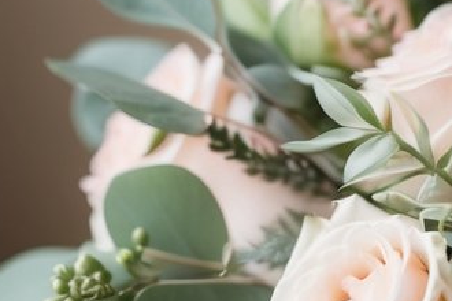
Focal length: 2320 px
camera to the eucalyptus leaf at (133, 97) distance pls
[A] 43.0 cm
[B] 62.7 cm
B
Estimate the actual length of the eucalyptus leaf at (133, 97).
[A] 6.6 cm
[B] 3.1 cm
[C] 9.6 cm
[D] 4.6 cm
D
